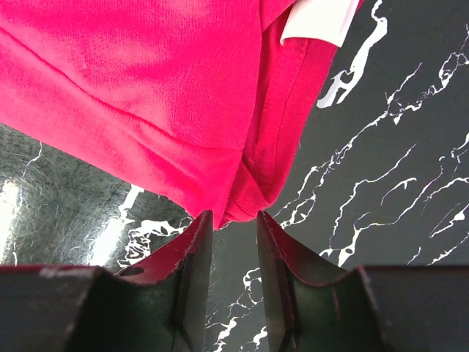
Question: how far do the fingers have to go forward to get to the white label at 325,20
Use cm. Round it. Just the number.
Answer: 5

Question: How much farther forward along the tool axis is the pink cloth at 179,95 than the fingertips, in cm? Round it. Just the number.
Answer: 3

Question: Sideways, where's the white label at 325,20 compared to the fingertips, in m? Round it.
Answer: right 0.04

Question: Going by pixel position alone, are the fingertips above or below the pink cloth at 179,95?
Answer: below

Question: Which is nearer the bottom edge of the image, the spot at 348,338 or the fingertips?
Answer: the spot at 348,338

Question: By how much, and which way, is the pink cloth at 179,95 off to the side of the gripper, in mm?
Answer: left 25

